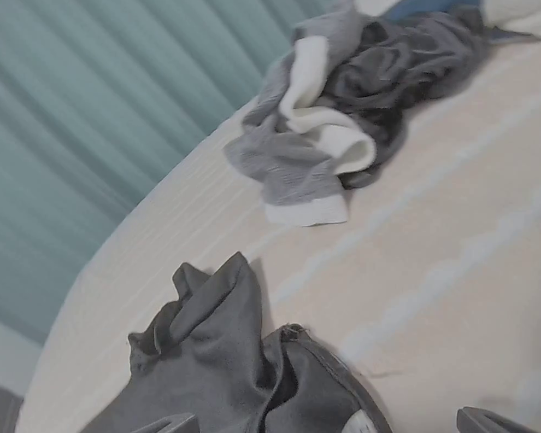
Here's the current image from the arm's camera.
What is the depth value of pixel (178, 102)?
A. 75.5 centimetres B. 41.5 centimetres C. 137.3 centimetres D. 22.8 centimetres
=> C
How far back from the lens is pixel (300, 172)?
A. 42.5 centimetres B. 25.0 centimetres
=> B
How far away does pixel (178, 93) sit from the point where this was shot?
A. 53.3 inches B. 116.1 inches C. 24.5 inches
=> A
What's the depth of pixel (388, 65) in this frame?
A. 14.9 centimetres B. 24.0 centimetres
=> B
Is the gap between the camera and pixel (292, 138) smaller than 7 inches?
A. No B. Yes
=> A
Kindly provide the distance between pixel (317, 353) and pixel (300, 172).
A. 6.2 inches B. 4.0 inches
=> A
